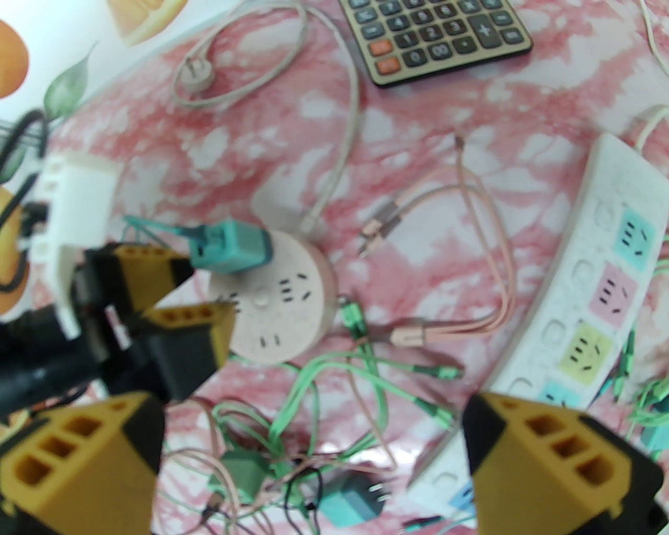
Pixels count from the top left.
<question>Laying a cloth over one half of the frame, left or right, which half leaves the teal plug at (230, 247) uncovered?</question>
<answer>Right.</answer>
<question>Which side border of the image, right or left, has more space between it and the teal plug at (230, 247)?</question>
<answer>Right.</answer>
